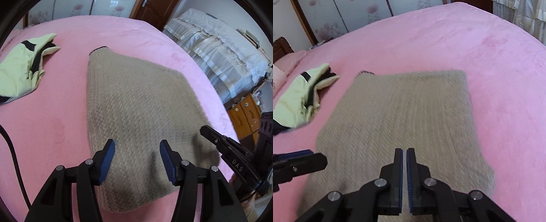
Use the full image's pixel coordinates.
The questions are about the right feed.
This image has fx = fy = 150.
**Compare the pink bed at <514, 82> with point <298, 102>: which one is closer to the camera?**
The pink bed at <514, 82>.

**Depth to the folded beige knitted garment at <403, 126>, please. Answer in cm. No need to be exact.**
About 20 centimetres.

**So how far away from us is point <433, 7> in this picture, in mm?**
About 1073 millimetres.

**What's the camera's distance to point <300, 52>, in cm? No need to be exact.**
About 123 centimetres.

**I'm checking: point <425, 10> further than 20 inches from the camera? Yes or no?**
Yes.

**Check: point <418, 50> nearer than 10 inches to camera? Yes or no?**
No.

